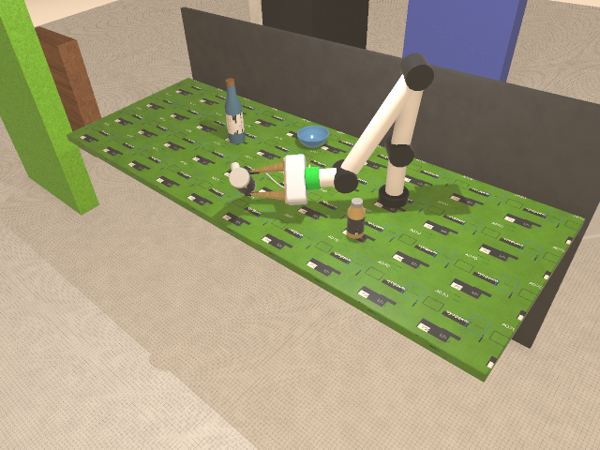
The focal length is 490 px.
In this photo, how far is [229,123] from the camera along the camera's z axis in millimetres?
1712

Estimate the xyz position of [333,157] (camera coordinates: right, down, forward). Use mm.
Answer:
(113, -232, 1675)

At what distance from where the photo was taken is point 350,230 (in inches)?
52.97

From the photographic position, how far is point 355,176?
135.1 cm

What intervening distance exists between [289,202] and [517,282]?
61.4 cm

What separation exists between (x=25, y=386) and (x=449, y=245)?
1551 mm

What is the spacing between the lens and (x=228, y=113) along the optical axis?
168.7 cm

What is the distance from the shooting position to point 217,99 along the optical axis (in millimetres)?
2041

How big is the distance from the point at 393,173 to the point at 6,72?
1815mm

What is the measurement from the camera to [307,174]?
4.493 feet

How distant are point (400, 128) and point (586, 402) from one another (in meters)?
1.128

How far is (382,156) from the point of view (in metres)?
1.670

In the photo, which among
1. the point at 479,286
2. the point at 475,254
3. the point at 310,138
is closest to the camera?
the point at 479,286

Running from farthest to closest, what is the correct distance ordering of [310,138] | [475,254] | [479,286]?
[310,138], [475,254], [479,286]

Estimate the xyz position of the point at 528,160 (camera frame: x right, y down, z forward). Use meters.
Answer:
(0.654, -0.185, 1.450)

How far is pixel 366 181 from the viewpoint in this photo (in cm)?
156.2

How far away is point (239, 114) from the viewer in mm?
1695

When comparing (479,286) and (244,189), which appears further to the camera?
(244,189)

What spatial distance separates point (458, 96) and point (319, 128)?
0.490m

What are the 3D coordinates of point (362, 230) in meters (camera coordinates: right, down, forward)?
(0.170, 0.014, 1.346)

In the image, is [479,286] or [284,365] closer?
[479,286]

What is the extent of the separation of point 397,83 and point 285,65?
72.7 cm
